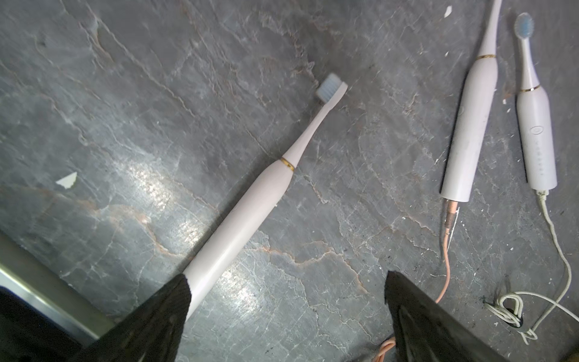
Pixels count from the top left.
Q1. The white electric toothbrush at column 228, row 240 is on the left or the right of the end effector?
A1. My answer: left.

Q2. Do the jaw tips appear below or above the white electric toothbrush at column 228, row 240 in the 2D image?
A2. In the 2D image, the jaw tips are below the white electric toothbrush at column 228, row 240.

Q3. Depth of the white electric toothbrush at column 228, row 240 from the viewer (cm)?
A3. Somewhere near 14.4 cm.

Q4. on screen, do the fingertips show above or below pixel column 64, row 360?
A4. The fingertips appear above pixel column 64, row 360 in the camera image.

